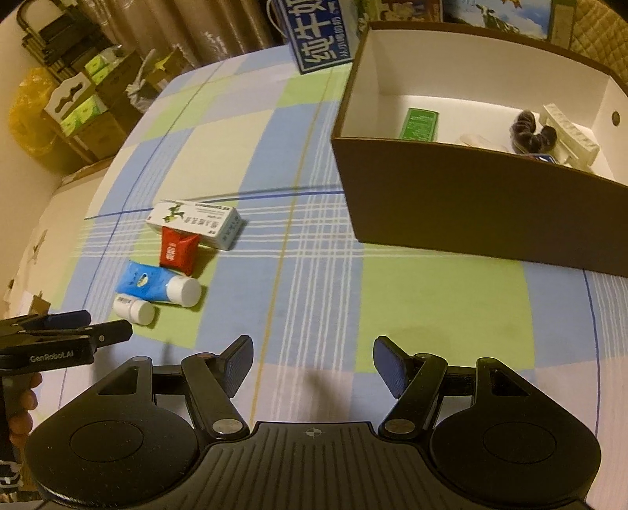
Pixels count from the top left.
<question>Say how much deeper point (234, 250) sits than the brown box seen at (471, 207). Answer in a sentence.</question>
<answer>The difference in camera distance, point (234, 250) minus the brown box seen at (471, 207), is 11.6 cm.</answer>
<question>Camera-to-point (216, 291) range? Tell me briefly.</question>
<answer>Measured from the camera, point (216, 291) is 27.4 cm away.</answer>
<question>distance from camera to the green packet seen at (420, 123)? Answer in a sentence.</question>
<answer>Seen from the camera, the green packet seen at (420, 123) lies at a depth of 23.1 cm.</answer>
